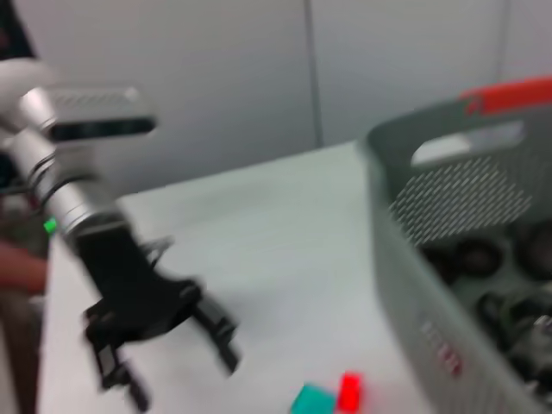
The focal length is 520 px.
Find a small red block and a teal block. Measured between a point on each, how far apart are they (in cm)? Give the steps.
Small red block: at (349, 397), depth ≈ 43.7 cm
Teal block: at (313, 400), depth ≈ 44.1 cm
Offset in the image plane ≈ 3.0 cm
Depth offset = 44.1 − 43.7 = 0.4 cm
Straight-line distance = √(offset in the image plane² + depth offset²) = √(3.0² + 0.4²) = 3.0 cm
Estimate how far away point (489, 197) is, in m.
0.539
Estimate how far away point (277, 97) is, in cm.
80.7
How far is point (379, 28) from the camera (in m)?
0.762
